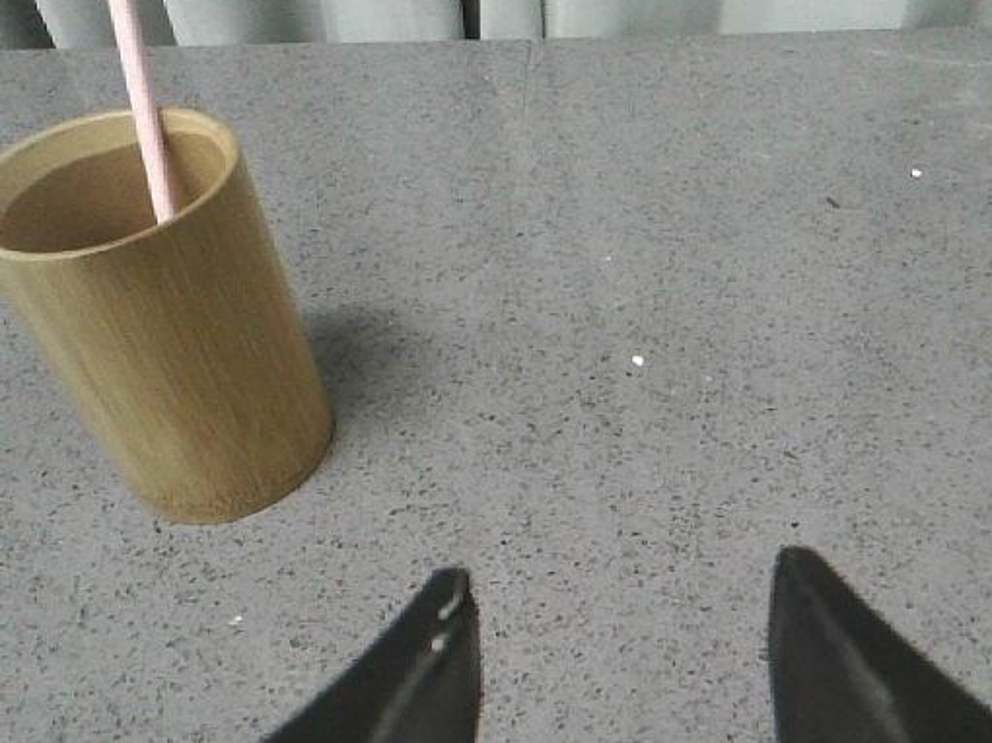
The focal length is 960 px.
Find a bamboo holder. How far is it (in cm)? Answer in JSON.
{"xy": [166, 323], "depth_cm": 28.9}
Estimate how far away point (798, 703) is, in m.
0.10
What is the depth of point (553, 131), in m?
0.55
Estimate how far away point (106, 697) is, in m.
0.31
